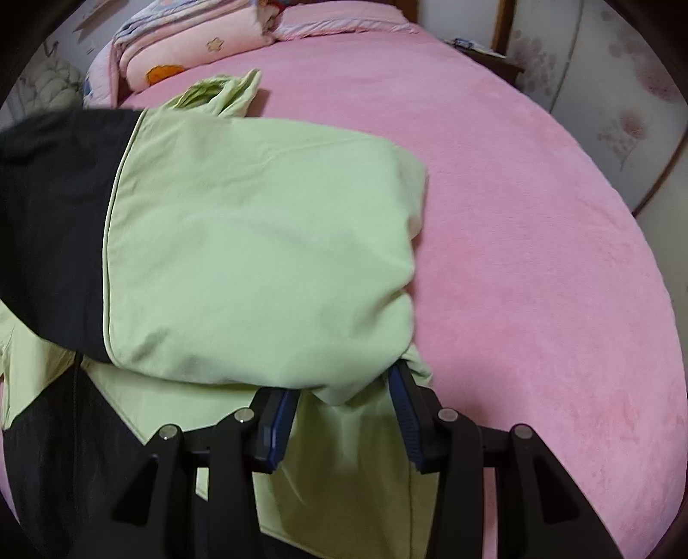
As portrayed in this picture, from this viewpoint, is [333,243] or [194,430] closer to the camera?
[194,430]

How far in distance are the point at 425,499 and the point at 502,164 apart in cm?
30.2

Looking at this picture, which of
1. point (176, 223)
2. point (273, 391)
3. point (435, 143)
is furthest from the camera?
point (435, 143)

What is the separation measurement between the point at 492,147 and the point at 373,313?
271 mm

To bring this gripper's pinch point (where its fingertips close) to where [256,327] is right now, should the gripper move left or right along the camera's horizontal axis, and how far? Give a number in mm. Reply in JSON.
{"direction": "left", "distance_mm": 39}

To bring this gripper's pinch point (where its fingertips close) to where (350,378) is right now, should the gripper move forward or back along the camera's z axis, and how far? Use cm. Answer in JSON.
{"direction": "back", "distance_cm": 2.5}

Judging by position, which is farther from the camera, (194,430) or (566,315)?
(566,315)

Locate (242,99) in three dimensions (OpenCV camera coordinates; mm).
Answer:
(-135, -259, 257)

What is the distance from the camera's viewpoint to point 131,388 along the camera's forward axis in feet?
0.42

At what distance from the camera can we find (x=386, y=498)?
0.338 ft

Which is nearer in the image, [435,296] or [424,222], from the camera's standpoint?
[435,296]

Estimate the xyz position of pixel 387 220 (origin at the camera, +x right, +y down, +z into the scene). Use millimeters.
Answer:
(23, -40, 136)

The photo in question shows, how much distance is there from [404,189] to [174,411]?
198 mm

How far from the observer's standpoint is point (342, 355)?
0.10 metres

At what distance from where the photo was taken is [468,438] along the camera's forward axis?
0.06m

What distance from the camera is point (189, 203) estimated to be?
0.14 m

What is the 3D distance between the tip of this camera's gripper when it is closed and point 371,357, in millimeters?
27

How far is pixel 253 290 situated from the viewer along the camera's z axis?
0.11m

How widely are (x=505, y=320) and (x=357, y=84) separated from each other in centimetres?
41.3

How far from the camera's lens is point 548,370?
4.92 inches

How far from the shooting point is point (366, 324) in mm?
112

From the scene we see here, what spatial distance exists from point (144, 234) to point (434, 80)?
20.33 inches

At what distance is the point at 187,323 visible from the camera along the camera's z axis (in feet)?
0.36

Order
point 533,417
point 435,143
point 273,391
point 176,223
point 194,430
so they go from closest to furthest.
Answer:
point 194,430, point 273,391, point 533,417, point 176,223, point 435,143

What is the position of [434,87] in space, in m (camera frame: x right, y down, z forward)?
(0.152, -0.353, 0.326)

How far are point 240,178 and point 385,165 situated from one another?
0.10 m

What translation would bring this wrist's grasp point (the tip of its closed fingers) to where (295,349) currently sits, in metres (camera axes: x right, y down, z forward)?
(-0.021, -0.015, -0.027)
